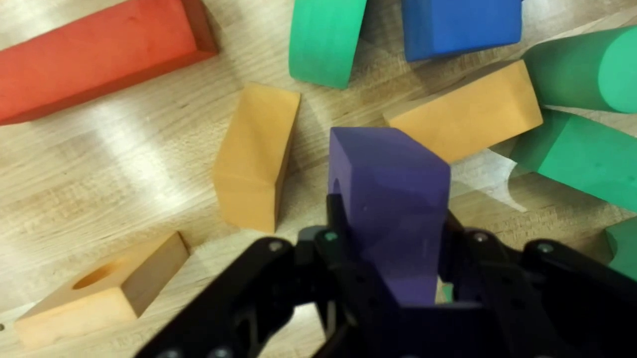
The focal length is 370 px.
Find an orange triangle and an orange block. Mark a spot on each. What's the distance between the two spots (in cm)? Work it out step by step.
Orange triangle: pixel (253, 159), depth ≈ 21.8 cm
Orange block: pixel (468, 112), depth ≈ 20.2 cm
Difference in the image plane ≈ 12.4 cm
Depth difference = 21.8 − 20.2 = 1.6 cm
Distance = √(difference in the image plane² + depth difference²) = √(12.4² + 1.6²) = 12.5 cm
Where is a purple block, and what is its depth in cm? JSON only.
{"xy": [398, 174], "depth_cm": 13.5}
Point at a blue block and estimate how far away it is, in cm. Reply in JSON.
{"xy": [460, 25], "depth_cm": 15.9}
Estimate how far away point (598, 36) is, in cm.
16.5
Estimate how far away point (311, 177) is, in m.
0.259
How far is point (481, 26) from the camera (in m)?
0.158
